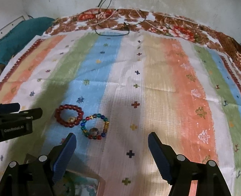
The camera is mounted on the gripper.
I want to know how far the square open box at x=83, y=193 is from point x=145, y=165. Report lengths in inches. ~5.0 in
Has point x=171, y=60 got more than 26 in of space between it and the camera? no
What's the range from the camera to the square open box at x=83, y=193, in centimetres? ~15.3 cm
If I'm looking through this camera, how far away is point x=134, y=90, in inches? ~12.0 in
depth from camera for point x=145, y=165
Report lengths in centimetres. ~19.1 cm
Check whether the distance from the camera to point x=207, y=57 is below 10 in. no
